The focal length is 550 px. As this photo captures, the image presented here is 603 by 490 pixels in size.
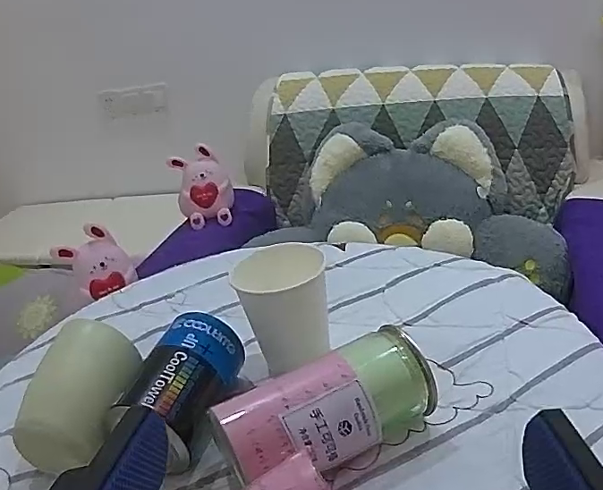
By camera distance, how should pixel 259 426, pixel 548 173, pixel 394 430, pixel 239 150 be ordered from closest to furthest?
pixel 259 426, pixel 394 430, pixel 548 173, pixel 239 150

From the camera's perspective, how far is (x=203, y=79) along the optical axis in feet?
4.622

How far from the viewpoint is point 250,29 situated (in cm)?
130.4

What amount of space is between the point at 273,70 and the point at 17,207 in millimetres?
1154

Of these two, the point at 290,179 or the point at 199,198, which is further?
the point at 290,179

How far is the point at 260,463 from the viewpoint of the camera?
0.283 metres

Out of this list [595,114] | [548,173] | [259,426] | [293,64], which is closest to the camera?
[259,426]

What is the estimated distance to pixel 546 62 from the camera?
44.06 inches

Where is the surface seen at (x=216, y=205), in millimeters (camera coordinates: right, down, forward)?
(-170, -79, 1087)

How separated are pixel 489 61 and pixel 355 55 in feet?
1.035

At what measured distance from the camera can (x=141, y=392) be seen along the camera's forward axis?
33.3 centimetres

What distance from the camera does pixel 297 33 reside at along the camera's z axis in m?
1.274

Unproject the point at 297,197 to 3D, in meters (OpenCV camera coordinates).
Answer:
(-0.009, -0.102, 1.182)

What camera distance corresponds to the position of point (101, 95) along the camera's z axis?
5.022 feet

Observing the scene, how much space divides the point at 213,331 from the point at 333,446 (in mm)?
135

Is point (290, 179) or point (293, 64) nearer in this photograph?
point (290, 179)

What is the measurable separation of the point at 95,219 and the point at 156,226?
264 mm

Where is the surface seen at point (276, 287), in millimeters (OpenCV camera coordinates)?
(-18, 30, 396)

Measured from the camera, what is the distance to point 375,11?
1.192 m

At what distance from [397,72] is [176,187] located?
74.5 centimetres

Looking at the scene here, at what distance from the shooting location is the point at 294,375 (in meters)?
0.322

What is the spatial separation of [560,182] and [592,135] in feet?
0.830

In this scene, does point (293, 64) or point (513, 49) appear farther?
point (293, 64)
